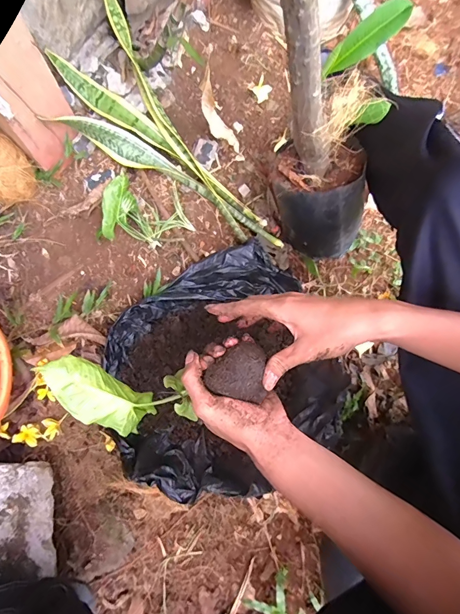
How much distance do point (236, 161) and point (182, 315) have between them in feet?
1.098

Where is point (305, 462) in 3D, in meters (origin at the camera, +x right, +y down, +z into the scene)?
(0.072, 0.148, 0.344)

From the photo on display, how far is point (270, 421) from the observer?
358mm

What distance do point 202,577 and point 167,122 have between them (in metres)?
0.781

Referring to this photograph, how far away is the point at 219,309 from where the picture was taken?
1.269 feet

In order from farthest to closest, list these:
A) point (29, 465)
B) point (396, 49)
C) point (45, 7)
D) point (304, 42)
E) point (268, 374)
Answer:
point (396, 49) → point (45, 7) → point (29, 465) → point (304, 42) → point (268, 374)

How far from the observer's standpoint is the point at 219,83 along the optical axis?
751 millimetres

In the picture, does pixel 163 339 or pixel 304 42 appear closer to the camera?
pixel 304 42

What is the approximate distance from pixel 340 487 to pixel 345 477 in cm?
1.1

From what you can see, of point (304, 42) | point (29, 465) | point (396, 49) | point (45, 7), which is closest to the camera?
point (304, 42)

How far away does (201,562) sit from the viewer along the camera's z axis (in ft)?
1.888

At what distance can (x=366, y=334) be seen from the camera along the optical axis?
1.068ft

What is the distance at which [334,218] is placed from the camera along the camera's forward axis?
59.7 centimetres

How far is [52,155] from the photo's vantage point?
2.131 feet

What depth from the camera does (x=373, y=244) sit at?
70.9 cm

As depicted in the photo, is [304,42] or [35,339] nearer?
[304,42]

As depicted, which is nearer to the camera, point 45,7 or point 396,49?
point 45,7

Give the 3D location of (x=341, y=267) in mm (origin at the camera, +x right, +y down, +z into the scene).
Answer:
(218, -79, 703)

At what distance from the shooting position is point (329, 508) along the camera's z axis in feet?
1.062

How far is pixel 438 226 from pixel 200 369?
0.949ft

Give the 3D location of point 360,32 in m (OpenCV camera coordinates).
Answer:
(0.185, -0.390, 0.506)

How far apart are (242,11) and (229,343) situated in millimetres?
817

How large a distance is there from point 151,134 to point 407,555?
2.394 feet
